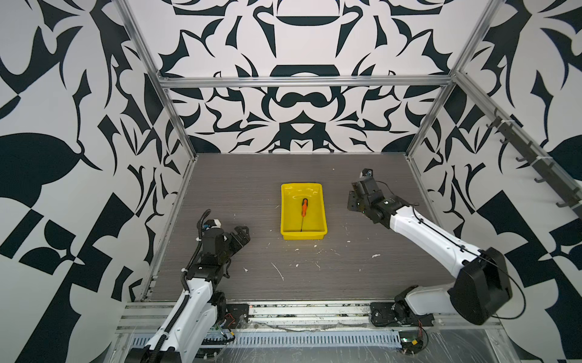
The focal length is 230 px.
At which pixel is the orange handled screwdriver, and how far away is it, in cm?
(305, 203), 100.7 cm
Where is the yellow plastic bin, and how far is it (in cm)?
(303, 217), 98.3 cm
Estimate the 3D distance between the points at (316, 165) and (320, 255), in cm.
51.4
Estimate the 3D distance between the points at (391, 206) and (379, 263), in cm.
38.5
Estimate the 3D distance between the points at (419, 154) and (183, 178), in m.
1.259
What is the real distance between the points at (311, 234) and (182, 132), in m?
0.802
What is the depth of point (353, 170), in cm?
120.5
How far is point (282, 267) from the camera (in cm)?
86.2
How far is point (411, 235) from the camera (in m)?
0.537
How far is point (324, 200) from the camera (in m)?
0.965
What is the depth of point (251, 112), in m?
1.092
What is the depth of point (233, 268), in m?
0.868
